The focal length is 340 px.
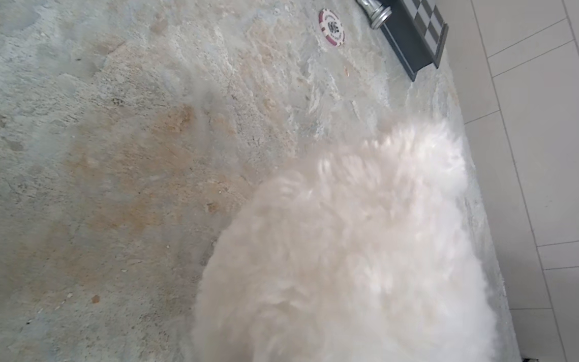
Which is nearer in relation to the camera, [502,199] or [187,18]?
[187,18]

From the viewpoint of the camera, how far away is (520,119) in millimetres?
621

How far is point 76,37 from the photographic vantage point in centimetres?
20.2

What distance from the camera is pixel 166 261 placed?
0.665 ft

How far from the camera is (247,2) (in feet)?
1.024

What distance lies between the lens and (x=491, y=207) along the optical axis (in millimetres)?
646

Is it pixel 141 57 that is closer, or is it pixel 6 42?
pixel 6 42

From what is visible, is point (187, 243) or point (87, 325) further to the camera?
point (187, 243)

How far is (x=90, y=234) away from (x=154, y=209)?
3.8 cm

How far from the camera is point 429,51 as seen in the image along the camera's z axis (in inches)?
19.17

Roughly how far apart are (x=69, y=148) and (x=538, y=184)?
688 mm

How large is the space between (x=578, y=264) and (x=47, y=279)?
710 mm

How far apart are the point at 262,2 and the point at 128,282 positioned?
258mm

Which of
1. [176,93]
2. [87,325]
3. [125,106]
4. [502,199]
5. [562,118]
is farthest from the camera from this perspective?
[502,199]

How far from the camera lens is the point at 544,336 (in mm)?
579

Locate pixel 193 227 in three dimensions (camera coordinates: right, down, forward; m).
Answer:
(-0.063, 0.029, 0.220)

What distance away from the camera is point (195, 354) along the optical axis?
0.199m

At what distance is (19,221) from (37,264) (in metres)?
0.021

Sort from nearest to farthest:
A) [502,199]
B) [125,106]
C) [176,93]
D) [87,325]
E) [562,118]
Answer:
[87,325]
[125,106]
[176,93]
[562,118]
[502,199]

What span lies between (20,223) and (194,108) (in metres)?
0.124

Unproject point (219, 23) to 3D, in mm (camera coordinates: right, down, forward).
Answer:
(-58, -118, 282)

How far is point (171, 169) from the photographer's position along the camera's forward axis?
22.0 centimetres

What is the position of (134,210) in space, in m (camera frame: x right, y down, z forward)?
(-0.092, 0.017, 0.198)
